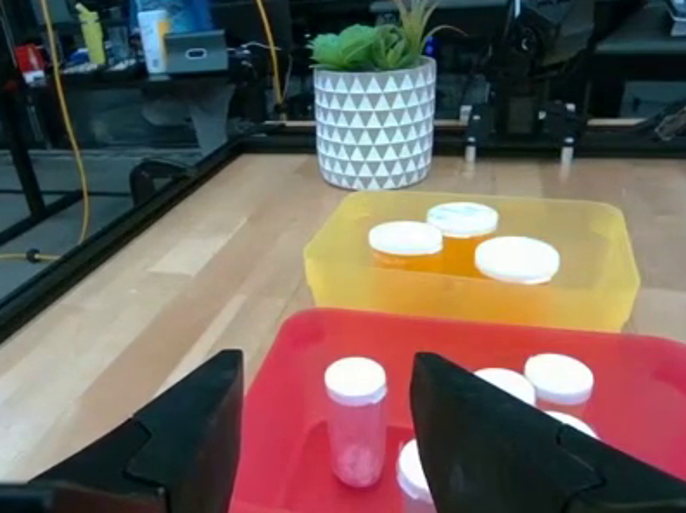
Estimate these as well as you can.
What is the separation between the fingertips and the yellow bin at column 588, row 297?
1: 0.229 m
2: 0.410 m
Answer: 1
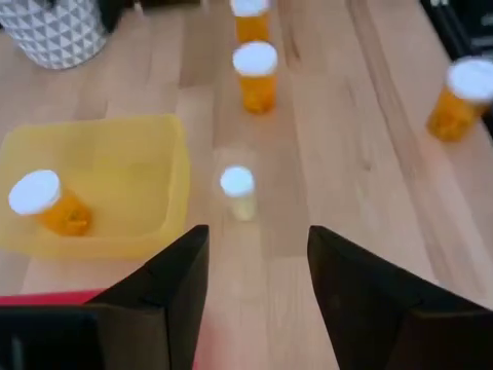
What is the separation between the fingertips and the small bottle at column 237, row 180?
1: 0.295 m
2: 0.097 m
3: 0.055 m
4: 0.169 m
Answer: 4
